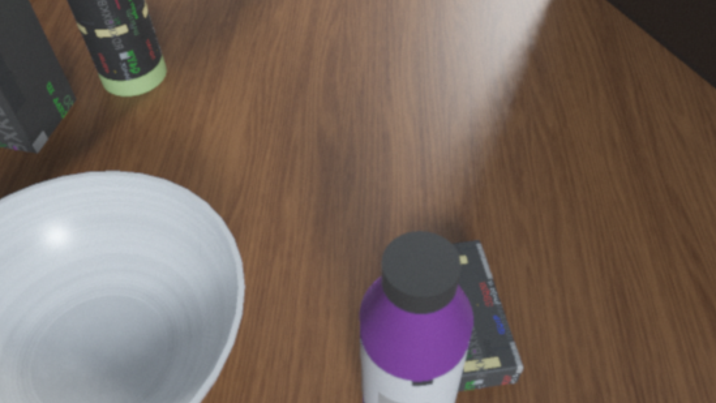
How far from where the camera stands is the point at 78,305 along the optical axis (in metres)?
0.38

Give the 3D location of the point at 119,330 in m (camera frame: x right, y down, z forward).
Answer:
(-0.140, 0.076, 0.372)

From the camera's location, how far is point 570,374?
1.164 ft

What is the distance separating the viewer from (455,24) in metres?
0.56

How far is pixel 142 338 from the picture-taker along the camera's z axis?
36.9 centimetres

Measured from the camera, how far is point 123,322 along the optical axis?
1.232 ft

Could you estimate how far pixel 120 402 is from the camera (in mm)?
344

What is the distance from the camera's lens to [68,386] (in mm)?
351

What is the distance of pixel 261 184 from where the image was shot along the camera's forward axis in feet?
1.47

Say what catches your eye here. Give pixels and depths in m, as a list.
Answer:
- bowl (58, 334): 0.371 m

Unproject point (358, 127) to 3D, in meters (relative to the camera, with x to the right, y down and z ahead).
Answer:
(-0.001, -0.055, 0.481)
